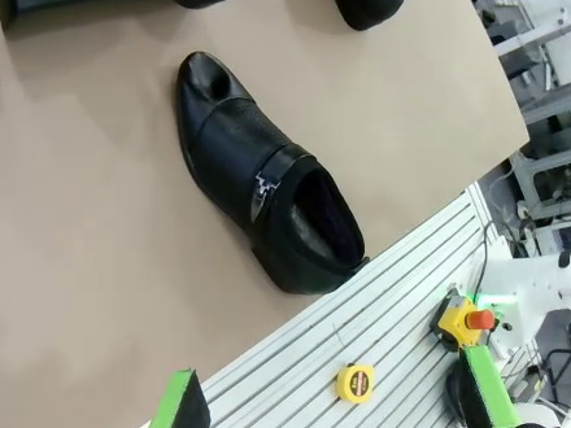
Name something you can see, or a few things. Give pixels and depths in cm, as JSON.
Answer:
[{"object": "yellow tape measure", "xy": [357, 380], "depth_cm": 68.0}]

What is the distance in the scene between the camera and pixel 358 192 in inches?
23.26

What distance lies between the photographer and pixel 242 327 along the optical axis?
46.0cm

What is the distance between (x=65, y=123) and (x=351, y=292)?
1.632ft

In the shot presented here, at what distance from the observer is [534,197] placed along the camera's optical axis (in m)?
2.553

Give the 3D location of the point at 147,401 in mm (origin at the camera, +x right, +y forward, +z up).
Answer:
(-127, 389, -166)

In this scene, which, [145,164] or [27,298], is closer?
[27,298]

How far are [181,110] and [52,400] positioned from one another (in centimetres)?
29.3

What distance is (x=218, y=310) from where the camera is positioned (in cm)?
45.0

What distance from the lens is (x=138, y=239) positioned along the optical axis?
419mm

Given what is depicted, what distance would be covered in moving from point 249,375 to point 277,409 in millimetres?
66

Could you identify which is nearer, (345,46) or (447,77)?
(345,46)

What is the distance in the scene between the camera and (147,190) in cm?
43.3

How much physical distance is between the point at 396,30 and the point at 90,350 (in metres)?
0.643

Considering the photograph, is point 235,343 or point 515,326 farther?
point 515,326

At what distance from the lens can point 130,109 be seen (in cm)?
43.7

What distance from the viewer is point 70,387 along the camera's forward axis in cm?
35.4

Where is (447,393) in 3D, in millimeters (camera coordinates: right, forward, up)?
(306, 818, -344)
